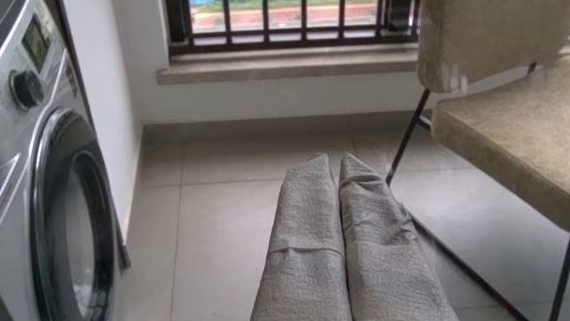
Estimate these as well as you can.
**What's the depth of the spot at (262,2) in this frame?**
203 cm

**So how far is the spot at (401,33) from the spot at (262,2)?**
48 cm

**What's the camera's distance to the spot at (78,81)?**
133 cm

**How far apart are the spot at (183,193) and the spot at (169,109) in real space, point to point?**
33 cm

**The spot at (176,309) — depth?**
153 cm

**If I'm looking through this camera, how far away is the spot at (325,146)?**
207 cm

